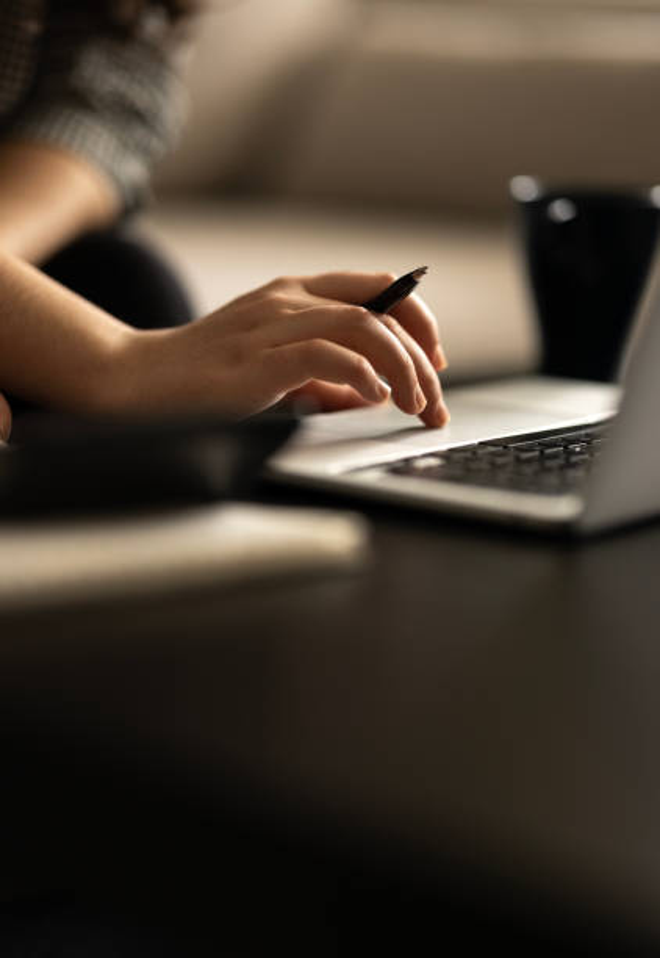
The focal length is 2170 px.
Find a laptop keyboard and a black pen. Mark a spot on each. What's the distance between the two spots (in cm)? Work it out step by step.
Laptop keyboard: pixel (515, 462), depth ~ 105.2 cm
Black pen: pixel (396, 291), depth ~ 112.6 cm
Offset in the image plane ~ 10.5 cm
Depth offset = 112.6 - 105.2 = 7.4 cm
Total distance = sqrt(offset in the image plane**2 + depth offset**2) = sqrt(10.5**2 + 7.4**2) = 12.8 cm
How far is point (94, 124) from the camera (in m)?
1.654
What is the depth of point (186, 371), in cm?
114.0
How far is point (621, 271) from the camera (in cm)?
143.8
